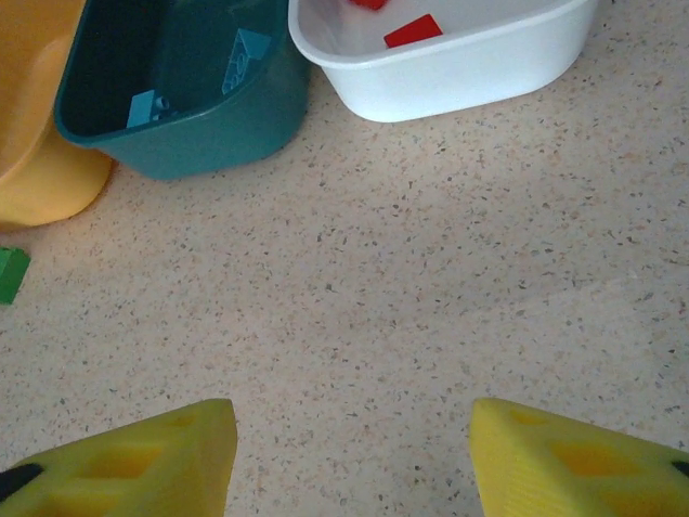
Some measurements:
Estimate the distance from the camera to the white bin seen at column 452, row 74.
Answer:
211 mm
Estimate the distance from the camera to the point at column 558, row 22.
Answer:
184 mm
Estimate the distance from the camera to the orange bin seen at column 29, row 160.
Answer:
267 mm
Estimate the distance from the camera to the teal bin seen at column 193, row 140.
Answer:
246 mm
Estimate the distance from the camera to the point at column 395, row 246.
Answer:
232 mm
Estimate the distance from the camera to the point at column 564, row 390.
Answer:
181 mm
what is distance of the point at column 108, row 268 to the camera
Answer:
297 mm
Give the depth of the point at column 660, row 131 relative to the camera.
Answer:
208 mm
